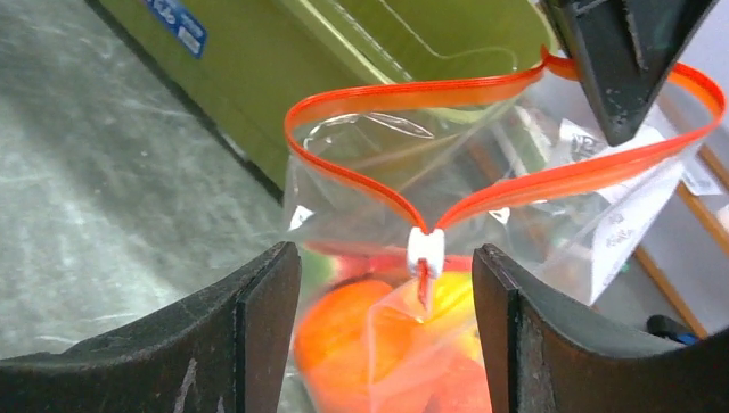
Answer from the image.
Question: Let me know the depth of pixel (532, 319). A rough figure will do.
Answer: The depth is 8 centimetres.

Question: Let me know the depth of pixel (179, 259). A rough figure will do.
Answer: It's about 34 centimetres away.

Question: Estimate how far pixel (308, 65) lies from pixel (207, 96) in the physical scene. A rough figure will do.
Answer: Close to 11 centimetres.

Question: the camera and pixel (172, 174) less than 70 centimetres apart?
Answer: yes

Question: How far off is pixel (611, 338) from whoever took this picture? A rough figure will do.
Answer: Looks like 7 centimetres.

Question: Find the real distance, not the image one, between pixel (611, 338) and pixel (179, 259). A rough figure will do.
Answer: About 31 centimetres.

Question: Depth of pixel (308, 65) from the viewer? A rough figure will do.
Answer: I'd say 29 centimetres.

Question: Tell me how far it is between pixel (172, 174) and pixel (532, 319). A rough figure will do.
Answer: That's roughly 33 centimetres.

